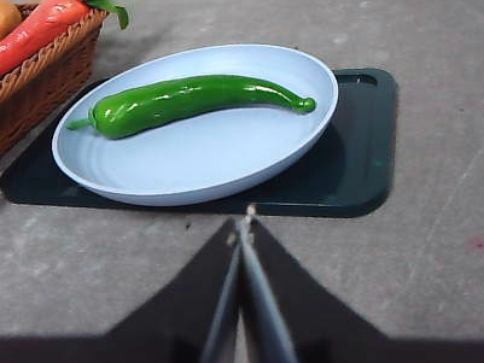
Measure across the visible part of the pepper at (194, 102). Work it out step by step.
Physical span: about 14.6 cm
Endpoints: (87, 117), (288, 89)
Span in the image = sqrt((288 - 87)^2 + (117 - 89)^2) = 203 px
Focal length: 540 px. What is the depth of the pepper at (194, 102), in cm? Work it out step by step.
Depth = focal length * physical span / span in the image = 540 * 14.6 / 203 = 38.8 cm
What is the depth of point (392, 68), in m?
0.43
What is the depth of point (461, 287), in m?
0.25
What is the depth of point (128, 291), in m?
0.29
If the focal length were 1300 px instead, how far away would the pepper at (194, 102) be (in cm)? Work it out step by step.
Depth = focal length * physical span / span in the image = 1300 * 14.6 / 203 = 93.5 cm
